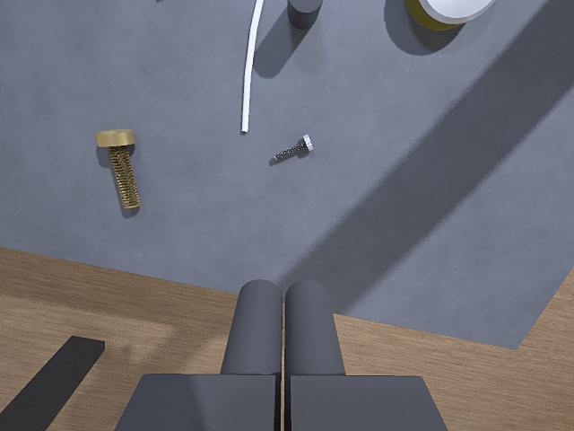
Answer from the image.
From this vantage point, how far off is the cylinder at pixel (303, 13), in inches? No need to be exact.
roughly 10 in
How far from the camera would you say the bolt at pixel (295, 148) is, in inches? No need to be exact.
roughly 13 in
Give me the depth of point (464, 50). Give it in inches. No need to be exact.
roughly 12 in
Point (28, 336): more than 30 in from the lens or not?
yes
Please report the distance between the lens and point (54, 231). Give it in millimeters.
roughly 388 mm
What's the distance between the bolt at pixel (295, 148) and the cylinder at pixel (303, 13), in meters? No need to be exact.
roughly 0.13 m
